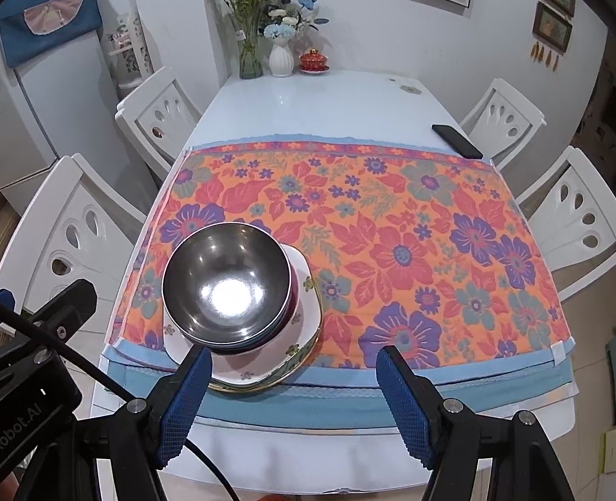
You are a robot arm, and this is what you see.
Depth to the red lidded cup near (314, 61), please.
Approximately 86 centimeters.
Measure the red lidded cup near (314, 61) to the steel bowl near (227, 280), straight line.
Approximately 96 centimeters.
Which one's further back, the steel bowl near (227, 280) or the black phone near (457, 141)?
The black phone.
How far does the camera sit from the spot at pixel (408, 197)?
Approximately 48 centimeters.
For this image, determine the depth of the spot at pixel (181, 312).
Approximately 22 centimeters.
